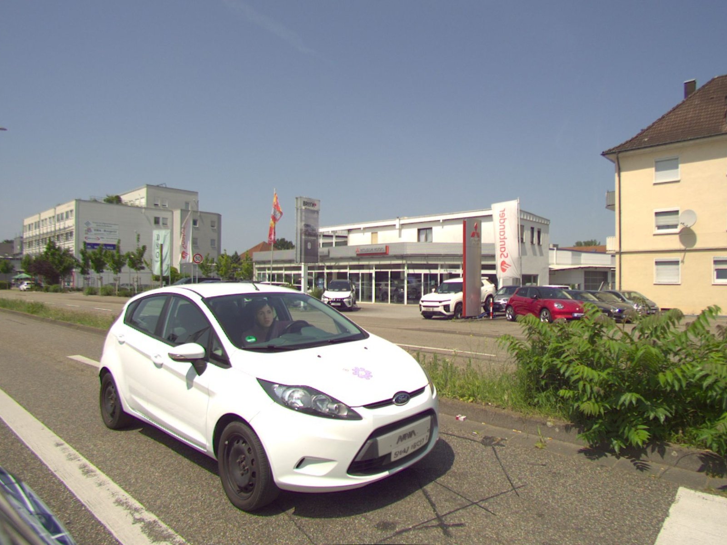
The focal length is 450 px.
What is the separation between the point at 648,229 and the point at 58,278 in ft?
225

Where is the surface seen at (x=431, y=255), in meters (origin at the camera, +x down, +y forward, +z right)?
(-1.17, 31.82, 4.87)

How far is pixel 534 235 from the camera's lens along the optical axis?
35.7m

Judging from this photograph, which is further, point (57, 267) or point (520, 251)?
point (57, 267)

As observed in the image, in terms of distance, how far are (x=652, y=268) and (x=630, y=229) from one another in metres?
2.51

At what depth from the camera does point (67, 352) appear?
9968 millimetres

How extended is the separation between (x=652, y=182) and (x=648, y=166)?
0.93m

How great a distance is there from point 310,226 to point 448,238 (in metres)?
12.8

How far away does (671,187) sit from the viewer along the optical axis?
2482cm

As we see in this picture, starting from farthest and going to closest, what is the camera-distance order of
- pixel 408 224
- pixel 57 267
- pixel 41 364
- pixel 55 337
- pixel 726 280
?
pixel 57 267 → pixel 408 224 → pixel 726 280 → pixel 55 337 → pixel 41 364

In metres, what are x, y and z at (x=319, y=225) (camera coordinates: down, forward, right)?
(-2.77, 27.47, -2.64)

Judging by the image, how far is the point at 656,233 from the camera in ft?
82.9

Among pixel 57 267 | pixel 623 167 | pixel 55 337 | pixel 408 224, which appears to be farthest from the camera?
pixel 57 267

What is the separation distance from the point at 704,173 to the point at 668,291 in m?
6.47

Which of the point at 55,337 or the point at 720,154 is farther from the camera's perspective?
the point at 720,154

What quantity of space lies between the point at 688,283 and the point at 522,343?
58.9 ft

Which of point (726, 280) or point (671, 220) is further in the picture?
point (671, 220)

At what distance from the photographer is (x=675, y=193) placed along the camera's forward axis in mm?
24689

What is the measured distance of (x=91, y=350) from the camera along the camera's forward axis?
10111 mm

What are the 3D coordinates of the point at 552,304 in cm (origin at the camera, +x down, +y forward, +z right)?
(118, 1688, 716)

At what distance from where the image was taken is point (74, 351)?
396 inches

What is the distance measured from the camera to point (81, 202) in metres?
74.9

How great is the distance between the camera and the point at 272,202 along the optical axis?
90.2 feet
